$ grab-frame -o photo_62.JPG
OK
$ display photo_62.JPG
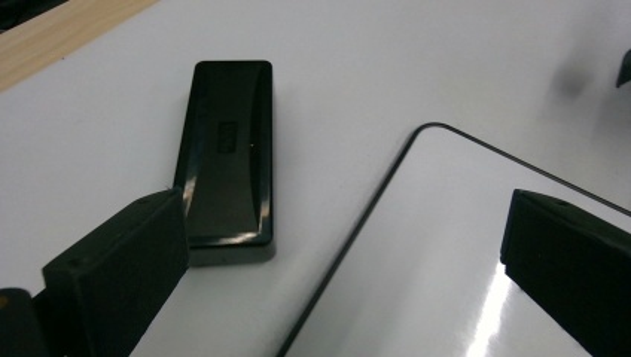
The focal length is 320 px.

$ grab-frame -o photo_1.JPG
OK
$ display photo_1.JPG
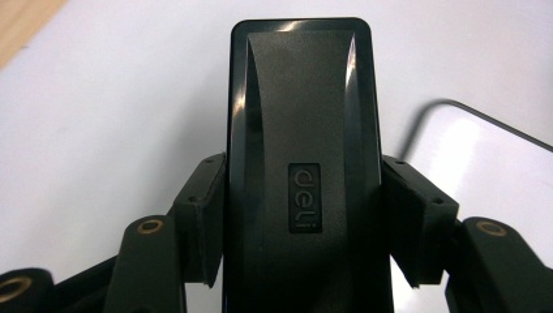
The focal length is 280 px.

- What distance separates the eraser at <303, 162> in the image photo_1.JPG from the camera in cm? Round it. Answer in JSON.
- {"value_cm": 8}
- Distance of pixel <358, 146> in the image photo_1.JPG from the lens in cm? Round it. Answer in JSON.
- {"value_cm": 8}
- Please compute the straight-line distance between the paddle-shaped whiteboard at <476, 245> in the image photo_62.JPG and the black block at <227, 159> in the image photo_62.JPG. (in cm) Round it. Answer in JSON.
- {"value_cm": 15}
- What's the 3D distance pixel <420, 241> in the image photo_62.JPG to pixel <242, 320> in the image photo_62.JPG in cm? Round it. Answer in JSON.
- {"value_cm": 10}
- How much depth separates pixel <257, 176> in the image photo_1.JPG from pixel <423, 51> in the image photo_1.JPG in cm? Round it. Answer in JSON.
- {"value_cm": 11}
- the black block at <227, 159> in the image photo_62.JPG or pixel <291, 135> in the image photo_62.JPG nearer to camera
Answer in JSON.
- {"value": "black block at <227, 159> in the image photo_62.JPG"}
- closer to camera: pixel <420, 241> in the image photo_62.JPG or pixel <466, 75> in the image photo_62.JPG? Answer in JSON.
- {"value": "pixel <420, 241> in the image photo_62.JPG"}
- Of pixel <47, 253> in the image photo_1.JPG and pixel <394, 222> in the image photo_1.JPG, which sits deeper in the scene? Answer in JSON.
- {"value": "pixel <47, 253> in the image photo_1.JPG"}
